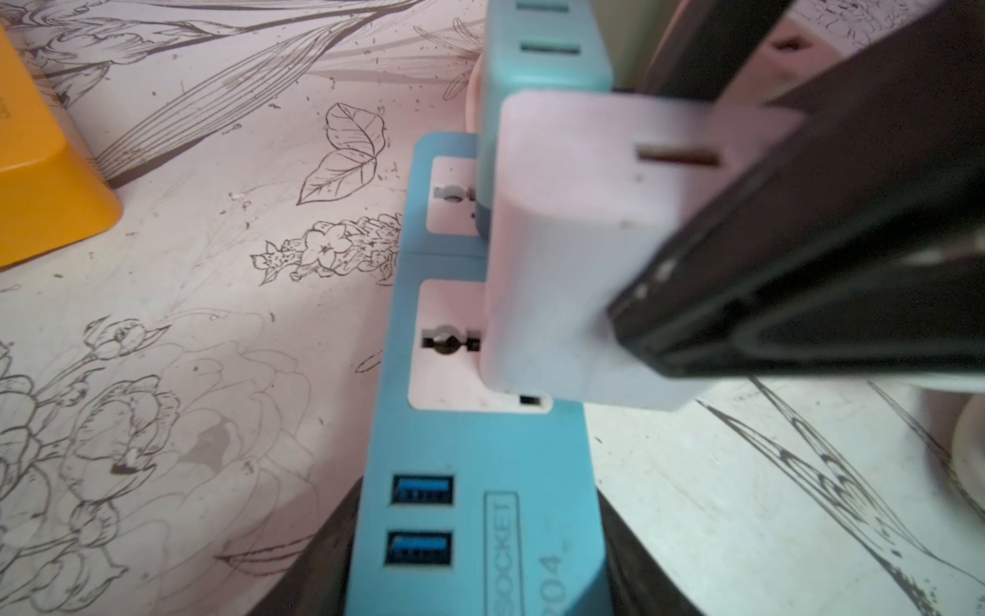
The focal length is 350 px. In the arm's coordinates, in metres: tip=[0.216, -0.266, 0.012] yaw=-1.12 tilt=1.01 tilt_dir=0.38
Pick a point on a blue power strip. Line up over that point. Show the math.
Blue power strip: pixel (480, 454)
Spot straight below the gripper: (477, 496)
Error right in the image ~ -0.003 m
Error up in the image ~ 0.005 m
Image right, in the arm's axes = (cos(yaw), sin(yaw)) = (cos(-1.12), sin(-1.12)) = (0.436, -0.900)
Image up, in the arm's axes = (-sin(yaw), cos(yaw)) = (0.900, 0.436)
Move = error right * image right + error up * image up = -0.003 * (0.436, -0.900) + 0.005 * (0.900, 0.436) = (0.003, 0.005) m
Goal = tip + move = (0.216, -0.266) + (0.003, 0.005) = (0.219, -0.261) m
Distance to move = sqrt(0.003**2 + 0.005**2) = 0.006 m
Lined up to begin with (within 0.02 m)? 0.006 < 0.02, so yes
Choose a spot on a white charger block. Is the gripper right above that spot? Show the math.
White charger block: pixel (560, 239)
Spot straight below the gripper: (477, 496)
Error right in the image ~ 0.003 m
Error up in the image ~ 0.025 m
Image right, in the arm's axes = (cos(yaw), sin(yaw)) = (cos(-1.12), sin(-1.12)) = (0.436, -0.900)
Image up, in the arm's axes = (-sin(yaw), cos(yaw)) = (0.900, 0.436)
Move = error right * image right + error up * image up = 0.003 * (0.436, -0.900) + 0.025 * (0.900, 0.436) = (0.024, 0.008) m
Goal = tip + move = (0.216, -0.266) + (0.024, 0.008) = (0.240, -0.258) m
Distance to move = sqrt(0.024**2 + 0.008**2) = 0.025 m
Lined up (within 0.02 m)? 0.025 >= 0.02, so no
